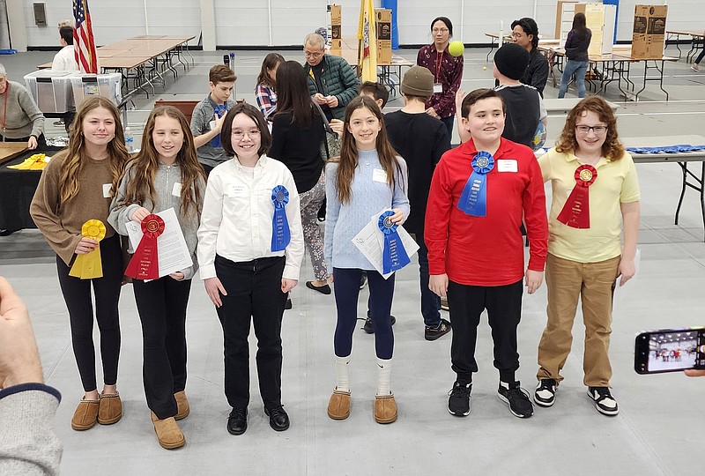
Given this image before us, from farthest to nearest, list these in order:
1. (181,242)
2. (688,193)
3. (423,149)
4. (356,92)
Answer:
(688,193)
(356,92)
(423,149)
(181,242)

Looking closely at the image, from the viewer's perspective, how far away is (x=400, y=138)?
3.92 metres

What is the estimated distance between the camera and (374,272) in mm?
3363

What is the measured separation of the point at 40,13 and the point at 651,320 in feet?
61.1

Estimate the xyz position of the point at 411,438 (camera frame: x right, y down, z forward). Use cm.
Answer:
(27, 92, 329)

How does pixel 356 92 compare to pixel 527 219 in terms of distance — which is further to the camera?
pixel 356 92

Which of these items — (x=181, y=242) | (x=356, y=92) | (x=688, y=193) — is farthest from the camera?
(x=688, y=193)

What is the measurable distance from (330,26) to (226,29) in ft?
22.8

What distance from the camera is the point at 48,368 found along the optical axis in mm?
3941

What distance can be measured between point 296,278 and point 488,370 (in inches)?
52.1

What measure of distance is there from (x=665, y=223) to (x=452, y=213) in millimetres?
3656

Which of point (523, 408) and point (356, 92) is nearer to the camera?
point (523, 408)

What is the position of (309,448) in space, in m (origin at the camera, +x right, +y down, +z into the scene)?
(-0.19, 0.94, 3.21)

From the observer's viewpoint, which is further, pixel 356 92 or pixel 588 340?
pixel 356 92

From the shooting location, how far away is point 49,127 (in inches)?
388

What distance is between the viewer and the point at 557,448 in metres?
3.19

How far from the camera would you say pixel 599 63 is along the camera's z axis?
53.1 ft

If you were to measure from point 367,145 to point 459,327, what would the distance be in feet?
3.15

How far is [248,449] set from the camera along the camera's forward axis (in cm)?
321

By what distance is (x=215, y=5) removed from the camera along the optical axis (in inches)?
758

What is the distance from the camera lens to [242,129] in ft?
10.2

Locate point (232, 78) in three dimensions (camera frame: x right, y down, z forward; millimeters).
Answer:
(-788, -1042, 4691)

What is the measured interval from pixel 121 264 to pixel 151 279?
0.34 metres
